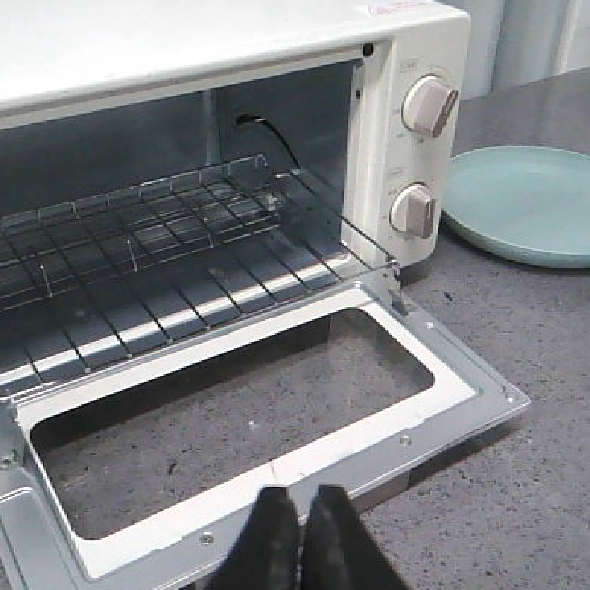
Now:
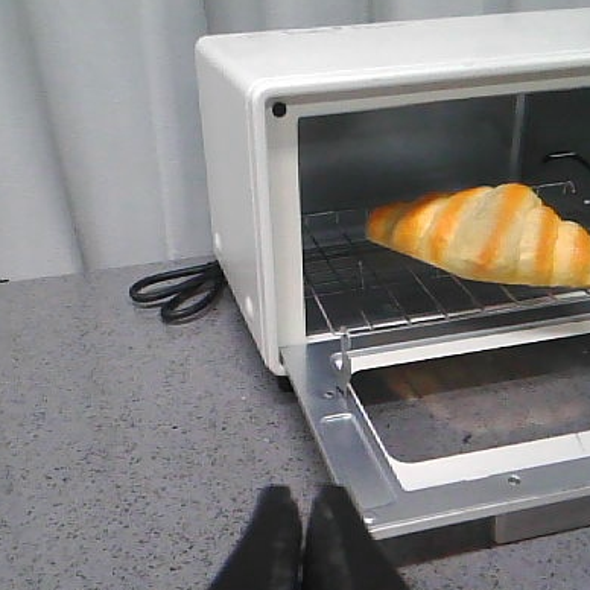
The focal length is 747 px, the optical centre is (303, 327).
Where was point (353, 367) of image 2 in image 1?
[32, 419]
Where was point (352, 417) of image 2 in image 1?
[31, 490]
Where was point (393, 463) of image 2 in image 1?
[79, 543]
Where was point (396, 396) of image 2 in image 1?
[94, 427]
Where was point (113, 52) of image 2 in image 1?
out of view
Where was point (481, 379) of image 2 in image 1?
[187, 387]
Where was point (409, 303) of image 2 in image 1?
[103, 311]
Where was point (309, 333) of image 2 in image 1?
out of view
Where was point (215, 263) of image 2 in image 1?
out of view
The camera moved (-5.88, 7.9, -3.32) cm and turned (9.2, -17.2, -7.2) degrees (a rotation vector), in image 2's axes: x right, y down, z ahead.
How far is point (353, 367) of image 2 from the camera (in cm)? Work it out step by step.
In image 1: (32, 419)
Lens distortion: small
Without the rotation = (32, 419) rotated by (-9.2, 17.2, 7.2) degrees = (247, 515)
Disparity in y = 515 - 367 = 148 px
Pixels from centre = 515 - 327 = 188 px
Depth = (focal length * move down - pixels from centre * move ahead) / disparity = (747 * 7.9 - 188 * (-3.32)) / 148 = (5901.3 - (-624.16)) / 148 = 6525.46 / 148 = 44.1 cm
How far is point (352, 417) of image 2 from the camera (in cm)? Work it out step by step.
In image 1: (31, 490)
Lens distortion: small
Without the rotation = (31, 490) rotated by (-9.2, 17.2, 7.2) degrees = (235, 585)
Disparity in y = 585 - 417 = 168 px
Pixels from centre = 585 - 327 = 258 px
Depth = (focal length * move down - pixels from centre * move ahead) / disparity = (747 * 7.9 - 258 * (-3.32)) / 168 = (5901.3 - (-856.56)) / 168 = 6757.86 / 168 = 40.2 cm
